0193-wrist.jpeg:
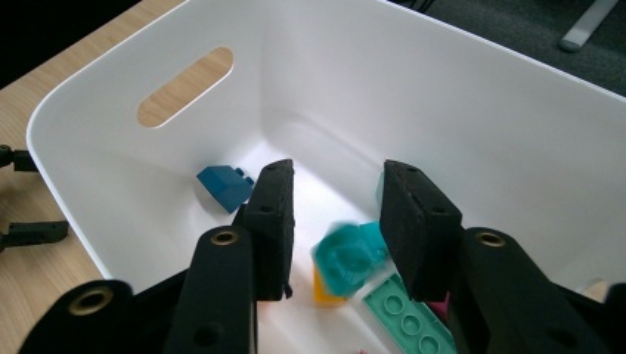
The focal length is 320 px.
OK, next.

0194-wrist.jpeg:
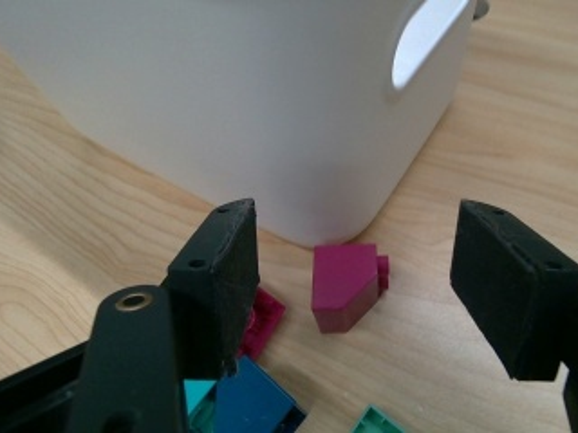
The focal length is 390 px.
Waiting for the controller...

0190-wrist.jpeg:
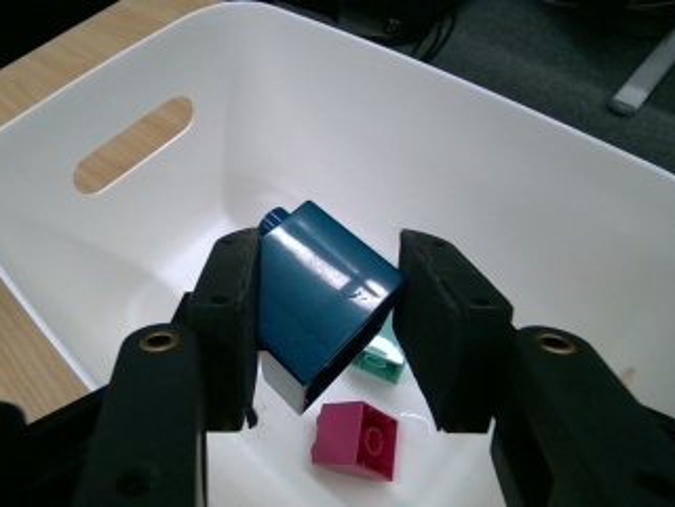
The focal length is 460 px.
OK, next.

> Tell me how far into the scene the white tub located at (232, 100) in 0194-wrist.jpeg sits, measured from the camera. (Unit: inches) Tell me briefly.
Approximately 5.2 inches.
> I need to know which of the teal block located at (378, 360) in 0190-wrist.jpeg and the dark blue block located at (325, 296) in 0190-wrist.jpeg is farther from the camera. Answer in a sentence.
I'd go with the teal block.
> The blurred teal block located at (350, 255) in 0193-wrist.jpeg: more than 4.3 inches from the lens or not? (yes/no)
yes
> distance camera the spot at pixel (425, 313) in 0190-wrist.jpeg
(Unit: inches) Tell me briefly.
About 3.5 inches.
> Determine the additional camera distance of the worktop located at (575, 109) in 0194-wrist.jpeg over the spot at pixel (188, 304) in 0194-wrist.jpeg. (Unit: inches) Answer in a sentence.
The gap is 6.4 inches.
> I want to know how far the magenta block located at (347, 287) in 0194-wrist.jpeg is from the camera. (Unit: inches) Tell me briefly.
6.6 inches, roughly.
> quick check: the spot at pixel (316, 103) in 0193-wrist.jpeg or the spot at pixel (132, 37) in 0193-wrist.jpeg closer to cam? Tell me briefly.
Should be the spot at pixel (132, 37) in 0193-wrist.jpeg.
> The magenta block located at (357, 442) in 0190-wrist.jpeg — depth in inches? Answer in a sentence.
It's roughly 8.9 inches from the lens.
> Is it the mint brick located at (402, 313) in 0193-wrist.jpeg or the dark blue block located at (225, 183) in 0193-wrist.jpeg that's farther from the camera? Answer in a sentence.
It would be the dark blue block.
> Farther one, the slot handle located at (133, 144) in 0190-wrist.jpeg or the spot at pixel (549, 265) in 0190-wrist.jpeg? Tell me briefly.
The slot handle located at (133, 144) in 0190-wrist.jpeg.
